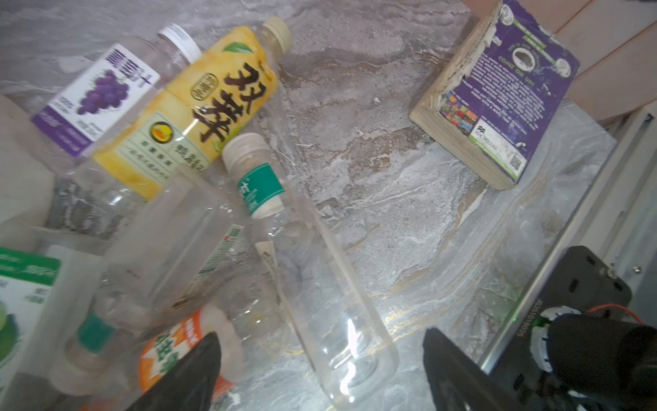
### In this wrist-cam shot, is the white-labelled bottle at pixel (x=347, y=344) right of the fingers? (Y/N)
Y

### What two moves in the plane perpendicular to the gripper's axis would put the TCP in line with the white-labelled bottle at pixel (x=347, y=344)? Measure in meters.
0.019 m right, then 0.060 m down

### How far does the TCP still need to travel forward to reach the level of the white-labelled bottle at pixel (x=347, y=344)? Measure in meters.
~0.042 m

